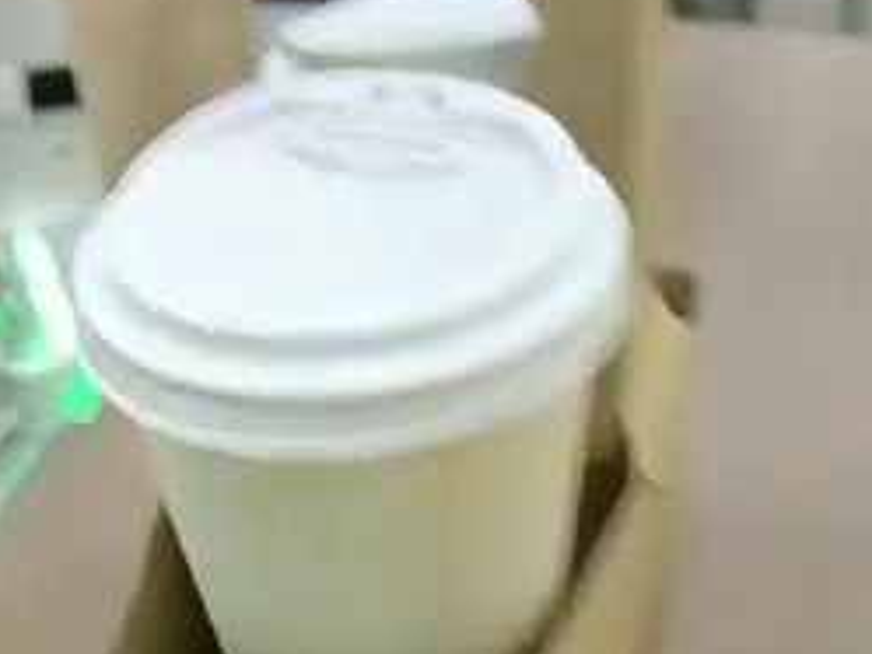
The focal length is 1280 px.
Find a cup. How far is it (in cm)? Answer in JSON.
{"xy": [358, 285], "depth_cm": 17.7}
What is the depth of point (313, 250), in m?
0.182
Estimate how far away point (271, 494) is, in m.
0.196
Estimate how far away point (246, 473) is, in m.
0.194
